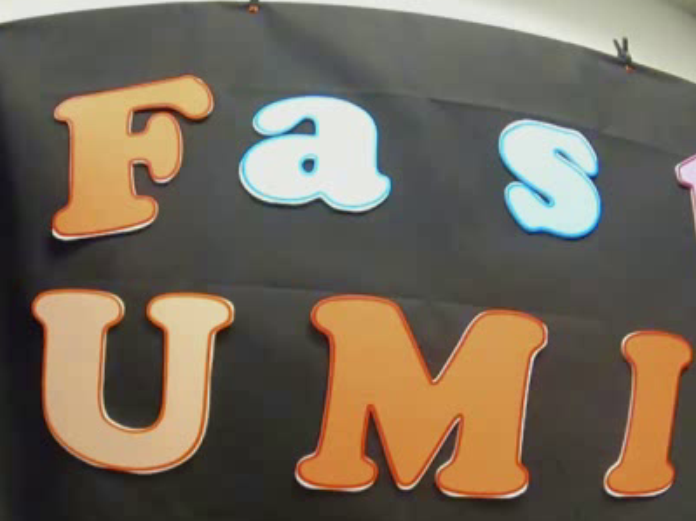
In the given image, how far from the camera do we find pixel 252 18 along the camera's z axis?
0.96 m

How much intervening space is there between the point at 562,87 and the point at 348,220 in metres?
0.53

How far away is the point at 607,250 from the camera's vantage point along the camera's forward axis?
863mm

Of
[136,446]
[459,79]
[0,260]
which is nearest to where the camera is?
[136,446]

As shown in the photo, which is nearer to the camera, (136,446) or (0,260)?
(136,446)

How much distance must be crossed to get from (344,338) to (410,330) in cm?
9.9

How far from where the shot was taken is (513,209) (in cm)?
87.2

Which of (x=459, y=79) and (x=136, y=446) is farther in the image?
(x=459, y=79)

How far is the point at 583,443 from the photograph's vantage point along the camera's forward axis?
775 millimetres

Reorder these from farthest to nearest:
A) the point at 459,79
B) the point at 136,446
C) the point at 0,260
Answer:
the point at 459,79
the point at 0,260
the point at 136,446

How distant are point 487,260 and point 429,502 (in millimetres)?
415

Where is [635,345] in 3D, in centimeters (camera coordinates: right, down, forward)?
(47.6, 12.0, 81.7)

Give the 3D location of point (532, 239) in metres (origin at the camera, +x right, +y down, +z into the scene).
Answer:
(0.295, -0.050, 0.859)

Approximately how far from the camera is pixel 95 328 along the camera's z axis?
782 millimetres

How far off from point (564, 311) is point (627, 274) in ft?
0.49

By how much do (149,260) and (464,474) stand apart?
59.9 cm

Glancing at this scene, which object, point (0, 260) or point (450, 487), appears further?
point (0, 260)

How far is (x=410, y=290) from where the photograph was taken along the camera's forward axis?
2.715 ft

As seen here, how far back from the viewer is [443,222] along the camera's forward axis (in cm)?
86.2

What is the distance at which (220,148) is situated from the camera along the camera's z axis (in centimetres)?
87.4

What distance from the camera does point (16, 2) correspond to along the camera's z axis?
0.96 m

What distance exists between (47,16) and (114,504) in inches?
42.73

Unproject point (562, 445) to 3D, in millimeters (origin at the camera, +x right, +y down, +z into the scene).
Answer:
(346, 289, 774)
